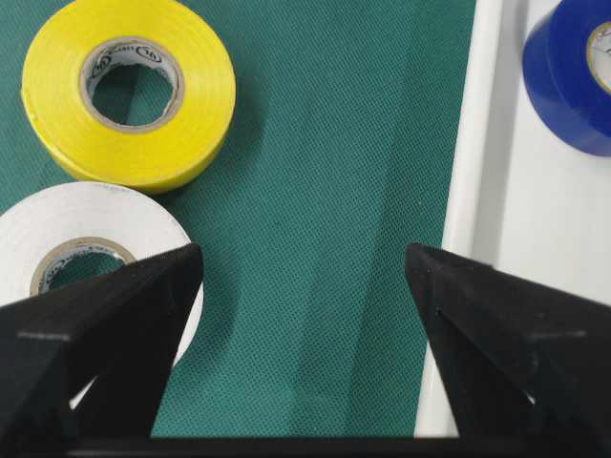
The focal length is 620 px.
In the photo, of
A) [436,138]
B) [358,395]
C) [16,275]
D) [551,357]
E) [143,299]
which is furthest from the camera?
[436,138]

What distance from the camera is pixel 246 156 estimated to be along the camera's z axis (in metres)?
0.247

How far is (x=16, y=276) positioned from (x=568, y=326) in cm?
17.4

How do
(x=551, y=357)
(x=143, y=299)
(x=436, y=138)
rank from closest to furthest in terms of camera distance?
(x=551, y=357) < (x=143, y=299) < (x=436, y=138)

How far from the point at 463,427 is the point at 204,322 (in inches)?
5.17

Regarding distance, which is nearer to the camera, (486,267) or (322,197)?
(486,267)

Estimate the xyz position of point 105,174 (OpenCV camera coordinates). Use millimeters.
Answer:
(-68, -22, 216)

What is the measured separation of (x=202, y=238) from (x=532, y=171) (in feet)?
0.468

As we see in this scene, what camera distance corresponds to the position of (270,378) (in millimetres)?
231

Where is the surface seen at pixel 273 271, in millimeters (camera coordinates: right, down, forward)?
(-11, 13, 239)

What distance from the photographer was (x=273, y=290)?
0.238 m

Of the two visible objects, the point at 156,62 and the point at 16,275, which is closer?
the point at 16,275

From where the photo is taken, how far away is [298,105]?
0.837ft

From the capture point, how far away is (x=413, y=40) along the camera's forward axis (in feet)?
0.890

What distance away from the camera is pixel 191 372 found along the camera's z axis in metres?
0.226

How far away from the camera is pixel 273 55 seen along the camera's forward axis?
0.257 metres

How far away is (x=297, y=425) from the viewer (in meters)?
0.230

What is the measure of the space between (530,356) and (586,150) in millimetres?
213

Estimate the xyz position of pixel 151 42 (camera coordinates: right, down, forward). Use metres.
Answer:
(-0.055, -0.072, 0.229)

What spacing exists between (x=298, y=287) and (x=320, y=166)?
0.165 ft

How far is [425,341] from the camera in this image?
0.246 meters

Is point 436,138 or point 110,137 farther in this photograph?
point 436,138
